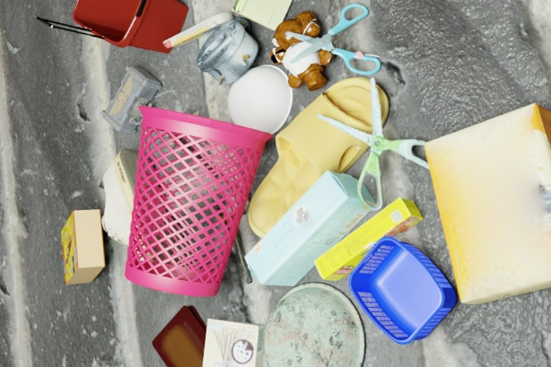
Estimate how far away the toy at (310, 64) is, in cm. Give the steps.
Opposite edges: (309, 11), (309, 90)
True size across the view ≈ 10.9 cm
Size in the image = 90 − 11 = 79 px
Focal length ≈ 820 px
Distance = focal length × true size / size in the image = 820 × 10.9 / 79 = 113.1 cm
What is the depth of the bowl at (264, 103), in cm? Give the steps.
Opposite edges: (271, 64), (271, 134)
True size across the view ≈ 10.1 cm
Size in the image = 134 − 64 = 70 px
Distance = focal length × true size / size in the image = 820 × 10.1 / 70 = 118.3 cm
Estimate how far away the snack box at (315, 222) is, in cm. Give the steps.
Opposite edges: (257, 281), (357, 181)
True size across the view ≈ 18.6 cm
Size in the image = √((357 − 257)² + (281 − 181)²) = 141 px
Distance = focal length × true size / size in the image = 820 × 18.6 / 141 = 108.2 cm
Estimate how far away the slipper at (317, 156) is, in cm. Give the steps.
Opposite edges: (247, 208), (371, 102)
True size across the view ≈ 21.8 cm
Size in the image = √((371 − 247)² + (208 − 102)²) = 163 px
Distance = focal length × true size / size in the image = 820 × 21.8 / 163 = 109.7 cm
